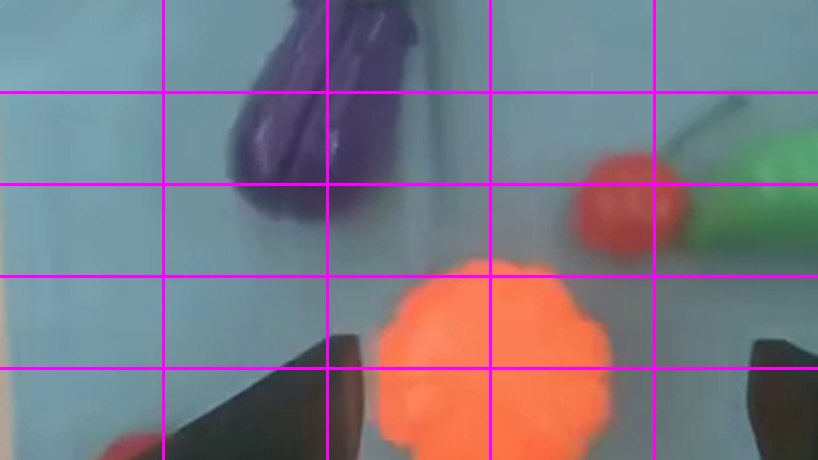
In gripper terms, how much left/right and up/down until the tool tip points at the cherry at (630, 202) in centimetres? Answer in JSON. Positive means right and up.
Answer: {"right_cm": 2, "up_cm": 1}
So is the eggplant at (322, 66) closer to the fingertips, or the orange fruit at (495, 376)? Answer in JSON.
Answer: {"result": "orange fruit"}
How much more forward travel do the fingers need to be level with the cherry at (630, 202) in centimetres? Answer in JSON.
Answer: {"result_cm": 7}
